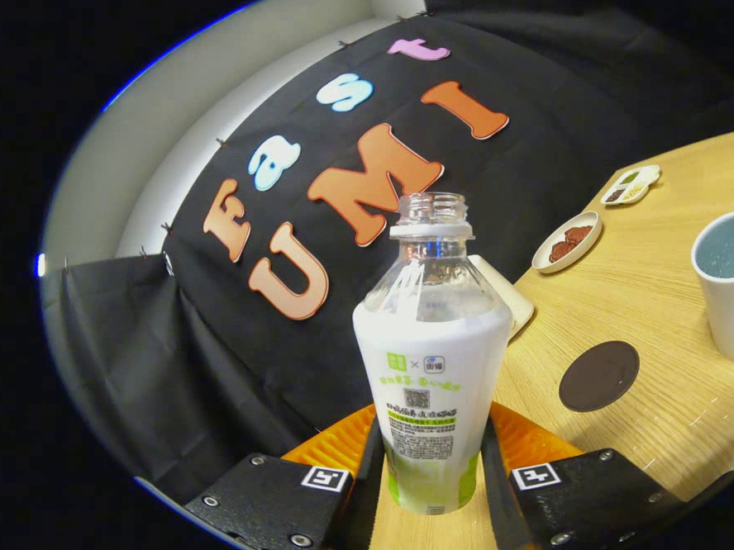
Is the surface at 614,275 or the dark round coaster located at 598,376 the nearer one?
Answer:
That's the dark round coaster located at 598,376.
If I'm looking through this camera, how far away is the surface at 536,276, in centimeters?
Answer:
It's 47.2 centimeters away.
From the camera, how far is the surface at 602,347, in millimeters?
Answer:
It's roughly 195 millimeters from the lens.
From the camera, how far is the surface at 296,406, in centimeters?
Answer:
Approximately 88.0 centimeters.
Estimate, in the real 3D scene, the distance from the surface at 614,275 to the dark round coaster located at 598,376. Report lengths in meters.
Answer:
approx 0.197 meters
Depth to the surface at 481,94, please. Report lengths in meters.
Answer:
It's about 0.614 meters away.
